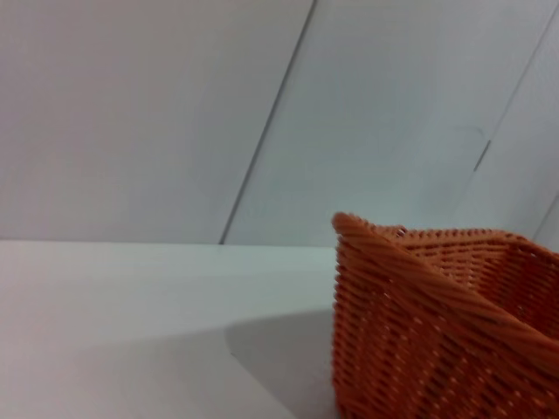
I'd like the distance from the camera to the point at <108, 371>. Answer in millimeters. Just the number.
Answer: 242
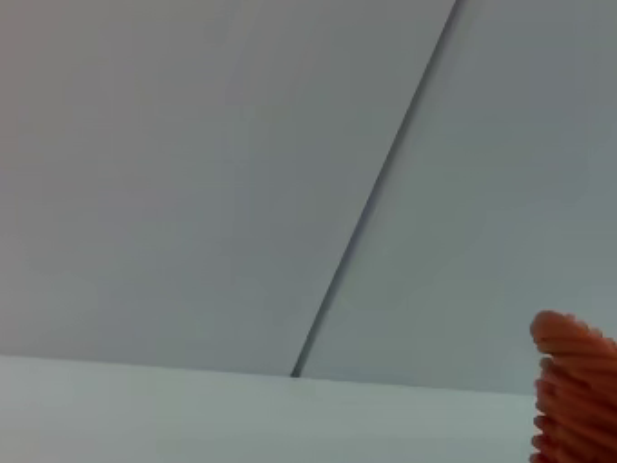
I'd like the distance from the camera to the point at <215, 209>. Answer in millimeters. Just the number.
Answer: 391
